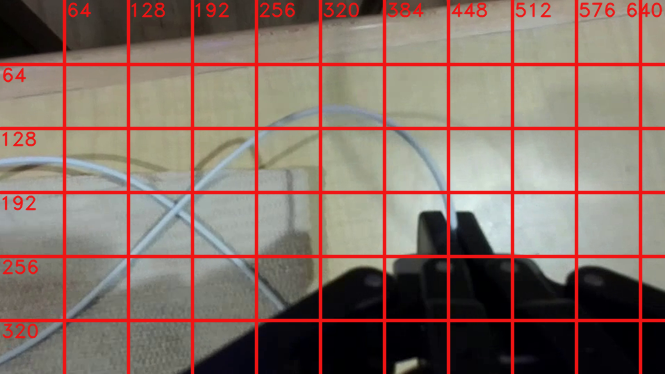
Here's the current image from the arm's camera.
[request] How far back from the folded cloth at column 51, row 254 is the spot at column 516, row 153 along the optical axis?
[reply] 4.2 cm
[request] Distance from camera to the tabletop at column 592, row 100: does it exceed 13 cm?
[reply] Yes
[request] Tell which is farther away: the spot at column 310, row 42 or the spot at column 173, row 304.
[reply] The spot at column 310, row 42
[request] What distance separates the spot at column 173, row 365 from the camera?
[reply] 23.2 cm
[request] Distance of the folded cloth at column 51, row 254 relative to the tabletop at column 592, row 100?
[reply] 28.8 cm
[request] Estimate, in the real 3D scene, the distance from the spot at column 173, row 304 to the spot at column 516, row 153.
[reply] 19.3 cm
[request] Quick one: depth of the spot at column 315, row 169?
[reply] 26.4 cm
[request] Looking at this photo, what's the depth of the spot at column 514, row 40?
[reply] 28.3 cm
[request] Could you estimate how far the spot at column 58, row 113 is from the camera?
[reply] 25.3 cm
